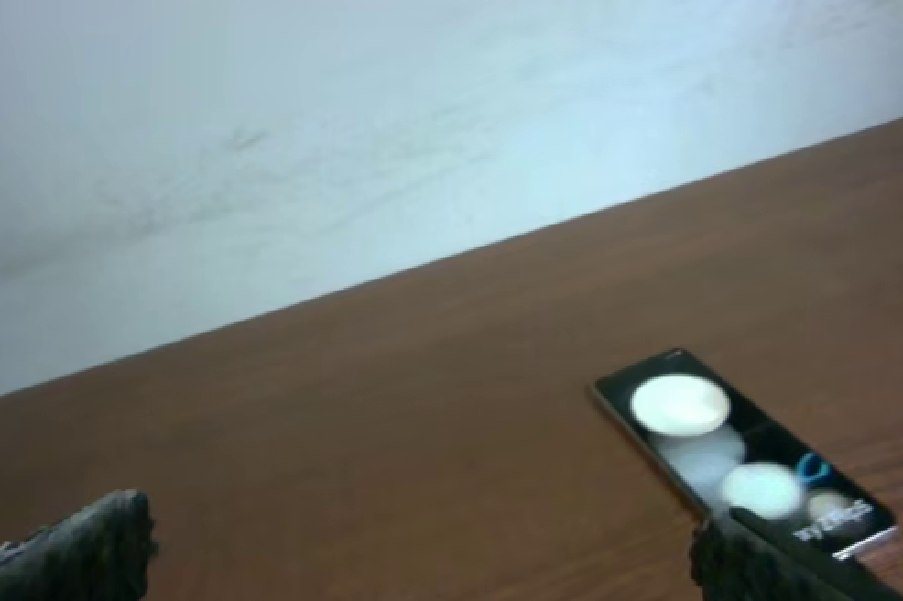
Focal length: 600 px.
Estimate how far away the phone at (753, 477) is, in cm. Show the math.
True size ~ 16.7 cm
Opposite edges: (619, 372), (851, 554)
Size in the image = sqrt((851 - 619)**2 + (554 - 372)**2) = 295 px
Distance from the camera = focal length * true size / size in the image = 600 * 16.7 / 295 = 34.0 cm
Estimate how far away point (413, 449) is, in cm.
40.0
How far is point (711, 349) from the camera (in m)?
0.415
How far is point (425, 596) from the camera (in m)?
0.307
